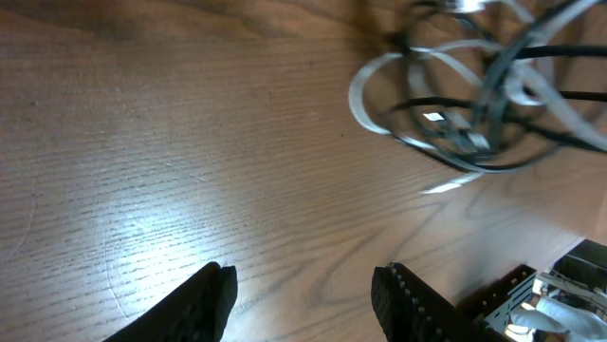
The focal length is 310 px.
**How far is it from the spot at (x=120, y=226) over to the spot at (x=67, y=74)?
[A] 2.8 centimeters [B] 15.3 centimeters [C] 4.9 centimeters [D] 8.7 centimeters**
D

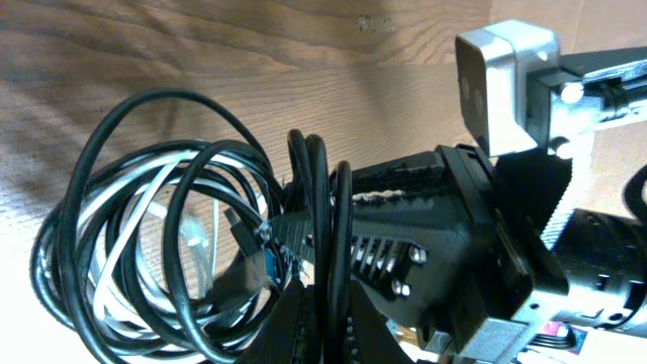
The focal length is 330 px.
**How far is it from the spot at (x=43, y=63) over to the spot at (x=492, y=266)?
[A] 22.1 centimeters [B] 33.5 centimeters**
A

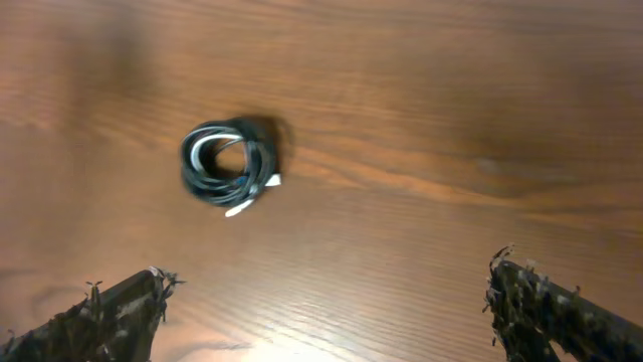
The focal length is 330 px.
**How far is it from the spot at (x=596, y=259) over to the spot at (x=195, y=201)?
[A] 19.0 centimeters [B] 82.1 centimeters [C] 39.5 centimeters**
C

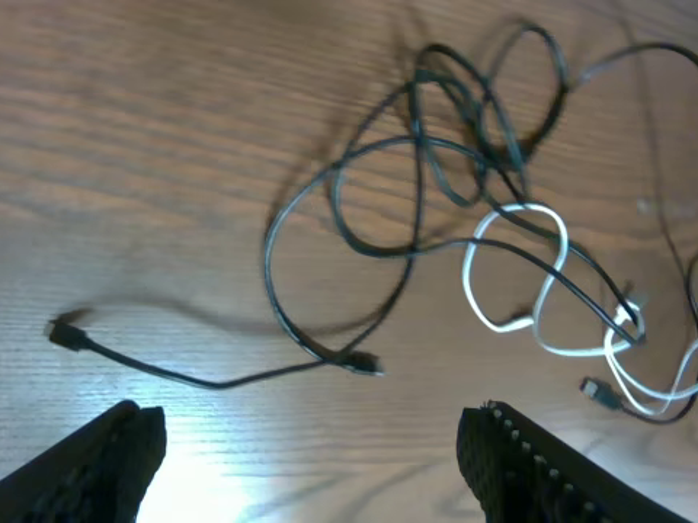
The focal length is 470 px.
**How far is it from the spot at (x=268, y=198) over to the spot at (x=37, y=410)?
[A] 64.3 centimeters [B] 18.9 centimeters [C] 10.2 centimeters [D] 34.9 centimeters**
B

